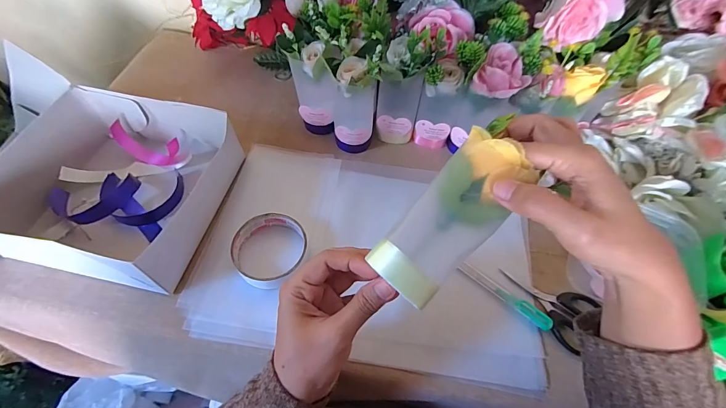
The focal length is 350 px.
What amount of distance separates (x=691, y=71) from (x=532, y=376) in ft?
1.316

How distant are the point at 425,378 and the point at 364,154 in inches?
11.39

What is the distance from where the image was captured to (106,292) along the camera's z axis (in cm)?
35.9

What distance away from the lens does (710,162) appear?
0.393 metres

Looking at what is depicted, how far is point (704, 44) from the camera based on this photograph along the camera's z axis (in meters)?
0.421

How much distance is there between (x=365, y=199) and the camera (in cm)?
44.5

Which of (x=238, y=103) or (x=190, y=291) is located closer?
(x=190, y=291)

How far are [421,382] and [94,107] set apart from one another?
0.508m

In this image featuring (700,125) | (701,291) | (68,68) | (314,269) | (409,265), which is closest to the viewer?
(409,265)

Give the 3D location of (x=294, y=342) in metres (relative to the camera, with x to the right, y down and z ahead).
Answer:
(-0.048, 0.097, 0.243)

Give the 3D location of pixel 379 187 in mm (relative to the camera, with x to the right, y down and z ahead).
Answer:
(21, -21, 453)

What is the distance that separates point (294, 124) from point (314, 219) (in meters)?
0.168

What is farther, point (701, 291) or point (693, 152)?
point (693, 152)

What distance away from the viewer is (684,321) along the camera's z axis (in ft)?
0.712

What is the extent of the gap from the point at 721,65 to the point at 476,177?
1.306 ft

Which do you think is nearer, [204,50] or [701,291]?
[701,291]

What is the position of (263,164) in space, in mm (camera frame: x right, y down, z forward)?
(-131, -52, 456)

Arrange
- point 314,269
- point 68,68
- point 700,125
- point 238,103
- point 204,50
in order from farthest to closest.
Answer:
point 68,68
point 204,50
point 238,103
point 700,125
point 314,269

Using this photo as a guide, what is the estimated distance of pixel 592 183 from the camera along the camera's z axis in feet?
0.702

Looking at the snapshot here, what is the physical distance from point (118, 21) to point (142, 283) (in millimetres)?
586

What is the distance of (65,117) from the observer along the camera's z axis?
0.421m

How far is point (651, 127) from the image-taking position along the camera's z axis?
429mm

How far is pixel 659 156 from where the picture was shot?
0.440 m
